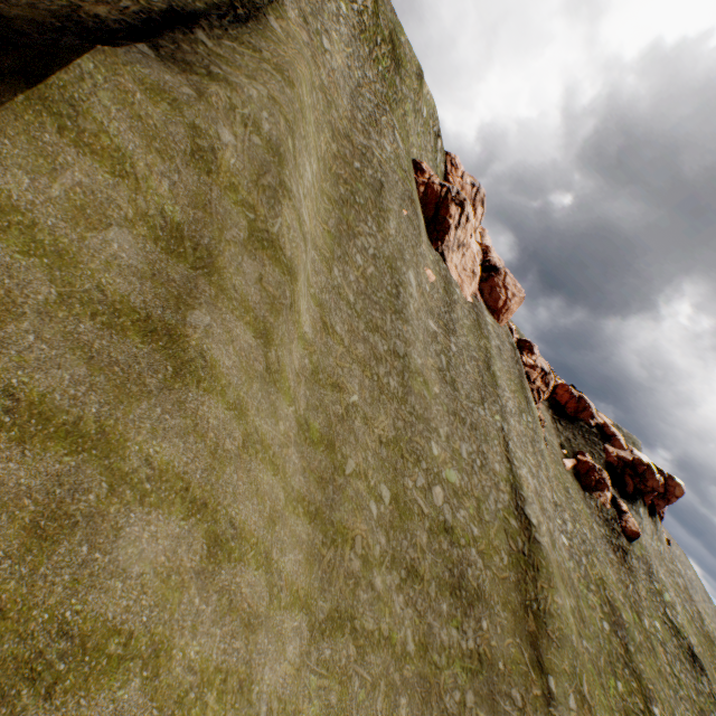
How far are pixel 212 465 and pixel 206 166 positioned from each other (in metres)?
10.3

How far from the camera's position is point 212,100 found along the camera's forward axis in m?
13.4

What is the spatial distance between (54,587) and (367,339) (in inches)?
759

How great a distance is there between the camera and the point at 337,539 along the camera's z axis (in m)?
16.3

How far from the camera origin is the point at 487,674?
20.7 metres

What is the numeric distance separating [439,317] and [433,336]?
343 cm

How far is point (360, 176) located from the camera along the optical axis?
100 ft

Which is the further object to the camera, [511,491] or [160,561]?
[511,491]

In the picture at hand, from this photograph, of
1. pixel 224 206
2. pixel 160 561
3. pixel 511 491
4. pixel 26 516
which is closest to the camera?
pixel 26 516

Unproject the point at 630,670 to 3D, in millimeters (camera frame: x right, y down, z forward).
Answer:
(26229, 30106, 34469)

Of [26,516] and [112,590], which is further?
[112,590]

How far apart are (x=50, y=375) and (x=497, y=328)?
48726mm

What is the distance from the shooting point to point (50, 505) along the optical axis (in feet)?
23.1

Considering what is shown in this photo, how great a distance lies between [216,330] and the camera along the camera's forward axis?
37.7 feet

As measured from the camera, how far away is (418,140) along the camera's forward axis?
168 feet

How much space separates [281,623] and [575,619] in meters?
32.2

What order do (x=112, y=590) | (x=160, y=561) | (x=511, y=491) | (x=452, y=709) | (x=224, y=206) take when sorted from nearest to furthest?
(x=112, y=590)
(x=160, y=561)
(x=224, y=206)
(x=452, y=709)
(x=511, y=491)

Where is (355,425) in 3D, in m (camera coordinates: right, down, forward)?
(-0.16, 3.82, 20.19)

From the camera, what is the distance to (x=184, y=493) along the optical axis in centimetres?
938

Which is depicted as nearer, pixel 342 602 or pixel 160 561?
pixel 160 561

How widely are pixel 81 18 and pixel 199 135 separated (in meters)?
7.56

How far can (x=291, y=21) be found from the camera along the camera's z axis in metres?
27.0

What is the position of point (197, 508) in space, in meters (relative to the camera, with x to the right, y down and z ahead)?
(-4.32, 4.05, 9.62)
